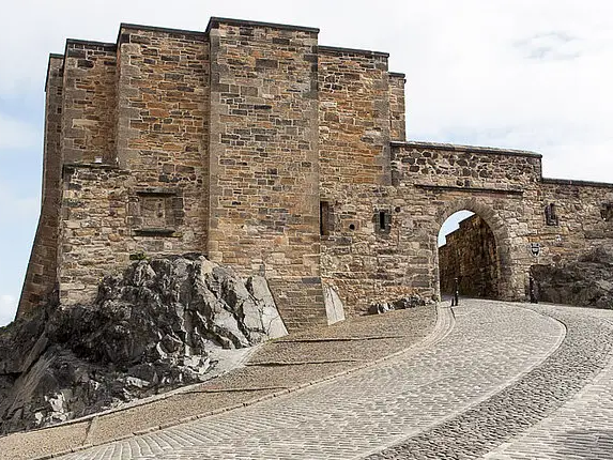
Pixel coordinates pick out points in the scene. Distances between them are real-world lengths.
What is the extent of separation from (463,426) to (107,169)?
1198 cm

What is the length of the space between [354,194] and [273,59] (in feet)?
13.0

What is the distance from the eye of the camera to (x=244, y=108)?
752 inches

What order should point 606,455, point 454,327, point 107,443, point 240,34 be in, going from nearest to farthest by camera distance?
point 606,455
point 107,443
point 454,327
point 240,34

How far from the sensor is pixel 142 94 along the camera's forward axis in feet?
61.3

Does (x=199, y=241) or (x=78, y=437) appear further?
(x=199, y=241)

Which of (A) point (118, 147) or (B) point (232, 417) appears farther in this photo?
(A) point (118, 147)

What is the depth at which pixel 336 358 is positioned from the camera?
14.4 m

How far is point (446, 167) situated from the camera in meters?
21.0

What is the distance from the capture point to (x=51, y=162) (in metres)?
20.0

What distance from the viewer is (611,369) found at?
36.4 ft

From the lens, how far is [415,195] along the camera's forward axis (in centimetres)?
2066

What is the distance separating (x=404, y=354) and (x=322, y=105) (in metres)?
8.55

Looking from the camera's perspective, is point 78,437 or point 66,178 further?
point 66,178

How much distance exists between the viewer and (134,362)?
15984 mm

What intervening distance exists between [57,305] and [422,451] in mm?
11885

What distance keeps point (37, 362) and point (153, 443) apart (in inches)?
321

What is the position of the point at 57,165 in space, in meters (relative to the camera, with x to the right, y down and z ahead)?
(-6.42, -1.67, 19.97)

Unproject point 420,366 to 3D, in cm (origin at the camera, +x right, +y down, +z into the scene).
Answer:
(182, 218, 1260)

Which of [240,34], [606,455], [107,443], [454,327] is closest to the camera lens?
[606,455]

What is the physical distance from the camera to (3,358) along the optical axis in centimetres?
1743

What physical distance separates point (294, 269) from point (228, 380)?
5.00 metres

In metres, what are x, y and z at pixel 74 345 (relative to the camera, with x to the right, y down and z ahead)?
(-4.94, 2.45, 16.51)
